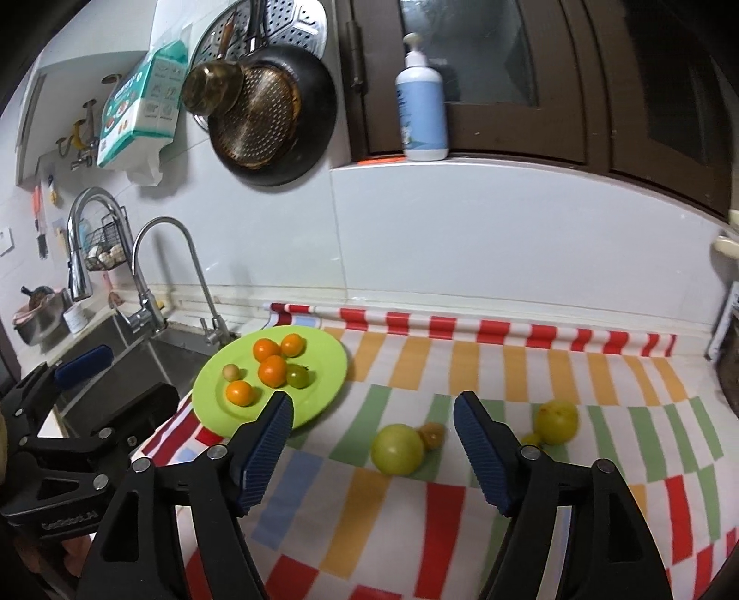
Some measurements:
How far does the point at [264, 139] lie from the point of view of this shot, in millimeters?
~307 mm
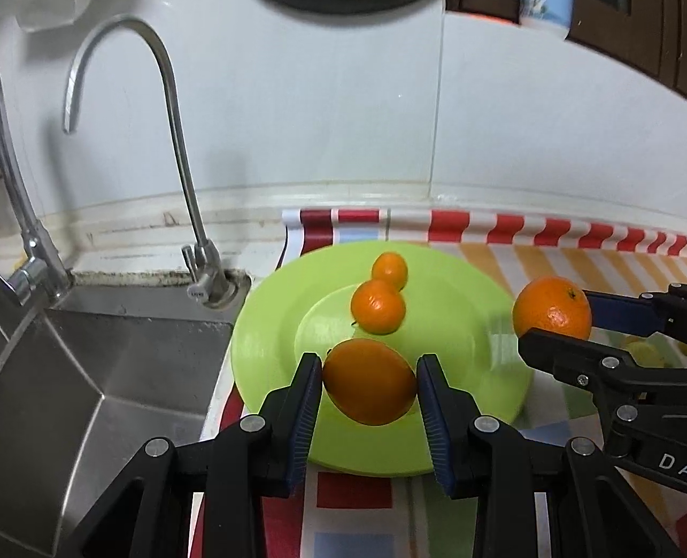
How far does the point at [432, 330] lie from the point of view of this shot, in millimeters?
~246 mm
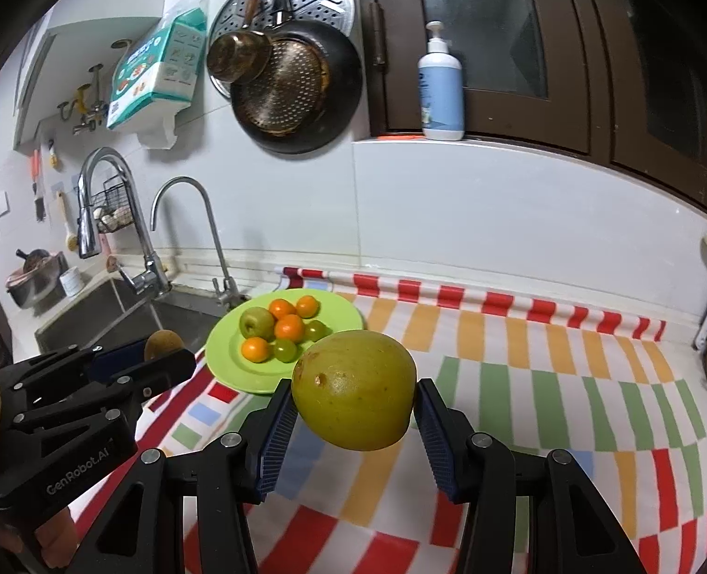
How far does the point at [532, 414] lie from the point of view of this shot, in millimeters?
~242 mm
